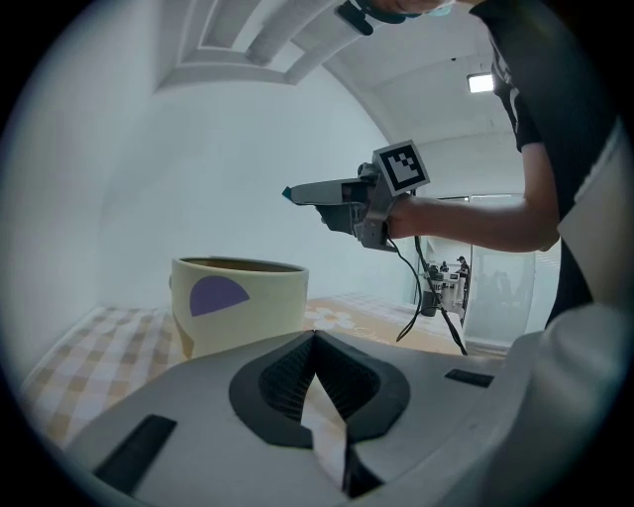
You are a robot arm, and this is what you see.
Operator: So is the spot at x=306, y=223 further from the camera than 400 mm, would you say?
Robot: yes
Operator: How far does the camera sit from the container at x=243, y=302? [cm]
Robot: 11.2
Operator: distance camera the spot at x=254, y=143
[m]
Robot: 0.466
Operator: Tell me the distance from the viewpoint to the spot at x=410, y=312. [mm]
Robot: 590
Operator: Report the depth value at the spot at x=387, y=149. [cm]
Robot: 15.7
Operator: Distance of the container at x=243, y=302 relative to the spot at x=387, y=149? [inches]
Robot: 9.2
